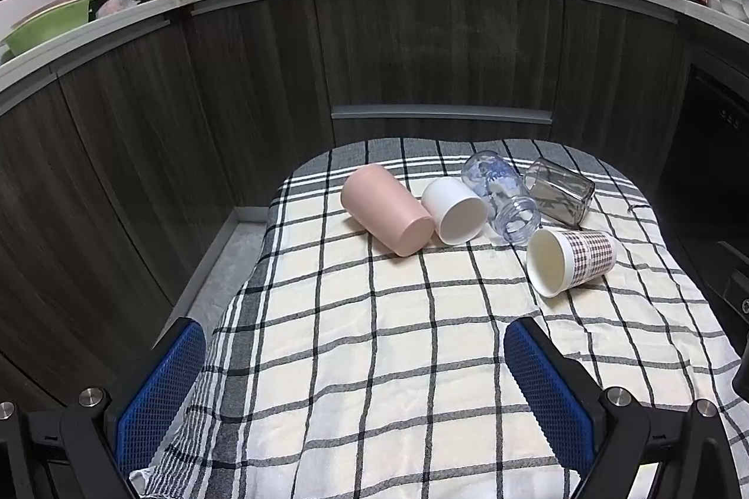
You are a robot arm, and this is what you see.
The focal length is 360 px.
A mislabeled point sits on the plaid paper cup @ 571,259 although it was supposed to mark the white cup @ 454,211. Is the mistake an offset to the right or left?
Right.
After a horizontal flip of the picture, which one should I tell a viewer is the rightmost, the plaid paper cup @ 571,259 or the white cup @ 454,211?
The white cup.
